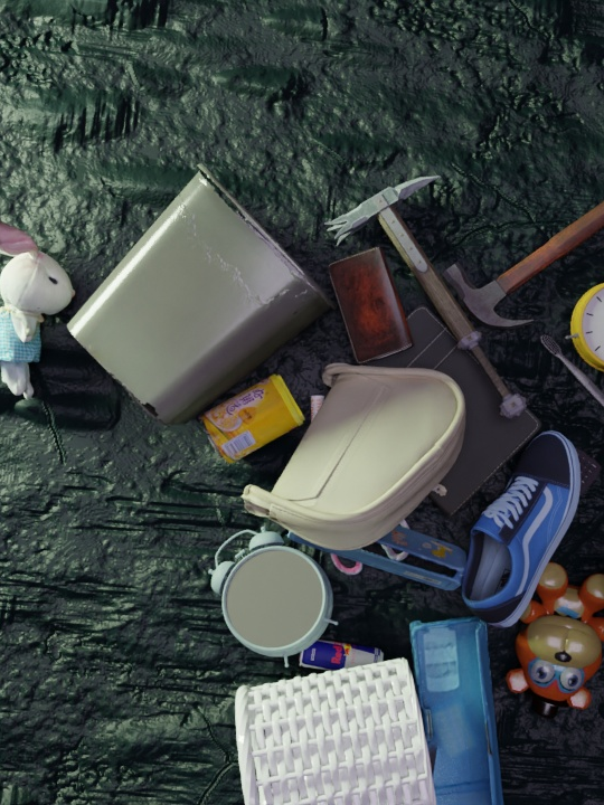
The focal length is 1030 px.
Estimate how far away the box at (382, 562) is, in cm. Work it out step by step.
Edge pixels: (289, 533), (460, 587)
Physical size ≈ 20.6 cm
Apparent size = sqrt((460 - 289)^2 + (587 - 533)^2) = 179 px
Distance = focal length * physical size / apparent size = 1030 * 20.6 / 179 = 118.5 cm
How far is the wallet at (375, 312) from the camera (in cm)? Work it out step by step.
Edge pixels: (355, 254), (386, 356)
Physical size ≈ 12.4 cm
Apparent size = sqrt((386 - 355)^2 + (356 - 254)^2) = 107 px
Distance = focal length * physical size / apparent size = 1030 * 12.4 / 107 = 119.4 cm
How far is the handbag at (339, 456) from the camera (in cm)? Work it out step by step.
Edge pixels: (428, 369), (310, 543)
Physical size ≈ 23.5 cm
Apparent size = sqrt((428 - 310)^2 + (543 - 369)^2) = 210 px
Distance = focal length * physical size / apparent size = 1030 * 23.5 / 210 = 115.3 cm
